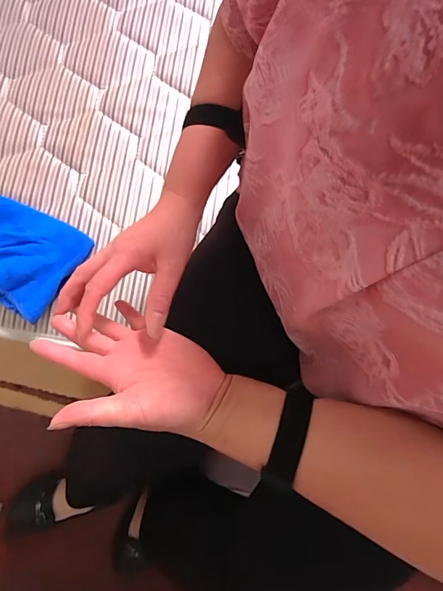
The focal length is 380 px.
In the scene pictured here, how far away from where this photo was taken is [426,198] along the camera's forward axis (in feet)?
0.670

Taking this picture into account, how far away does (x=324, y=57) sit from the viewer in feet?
0.705

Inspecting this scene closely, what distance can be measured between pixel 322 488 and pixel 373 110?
26.1 cm

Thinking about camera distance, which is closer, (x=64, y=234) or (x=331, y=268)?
(x=331, y=268)

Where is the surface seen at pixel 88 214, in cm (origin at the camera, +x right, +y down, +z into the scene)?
(-20.3, -12.5, 53.5)

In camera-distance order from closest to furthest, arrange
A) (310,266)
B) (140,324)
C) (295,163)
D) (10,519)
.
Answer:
(295,163) < (310,266) < (140,324) < (10,519)

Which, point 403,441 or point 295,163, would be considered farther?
point 403,441

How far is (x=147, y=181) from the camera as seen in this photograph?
21.77 inches

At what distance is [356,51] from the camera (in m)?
0.196

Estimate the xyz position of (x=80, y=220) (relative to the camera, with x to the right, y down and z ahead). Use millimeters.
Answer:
(-213, -116, 531)

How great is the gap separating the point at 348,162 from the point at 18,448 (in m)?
0.990

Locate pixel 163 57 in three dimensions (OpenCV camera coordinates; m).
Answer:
(-0.096, -0.394, 0.564)

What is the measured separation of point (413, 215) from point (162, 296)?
0.210 metres

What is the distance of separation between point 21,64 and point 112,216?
1.028ft

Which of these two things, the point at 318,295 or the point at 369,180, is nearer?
the point at 369,180

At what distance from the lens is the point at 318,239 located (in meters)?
0.274

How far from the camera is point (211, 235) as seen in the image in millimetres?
523

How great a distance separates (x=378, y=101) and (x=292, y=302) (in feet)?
0.650

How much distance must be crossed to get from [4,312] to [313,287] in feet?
1.463

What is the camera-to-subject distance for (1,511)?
0.885 metres

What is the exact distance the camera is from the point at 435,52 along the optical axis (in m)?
0.172

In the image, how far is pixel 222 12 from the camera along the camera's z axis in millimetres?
337

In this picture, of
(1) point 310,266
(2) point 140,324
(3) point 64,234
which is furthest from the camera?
(3) point 64,234
